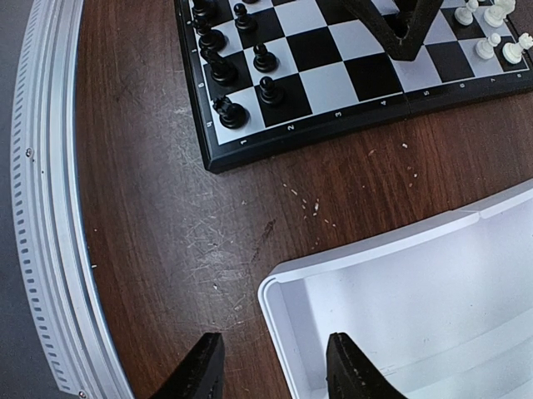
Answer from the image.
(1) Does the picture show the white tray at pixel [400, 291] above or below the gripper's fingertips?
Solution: The white tray at pixel [400, 291] appears above the gripper's fingertips in the picture.
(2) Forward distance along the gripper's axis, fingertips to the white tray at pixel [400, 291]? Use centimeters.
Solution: 6.9 cm more.
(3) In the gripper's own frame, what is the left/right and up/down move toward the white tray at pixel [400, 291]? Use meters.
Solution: Go 0.086 m right and 0.040 m down.
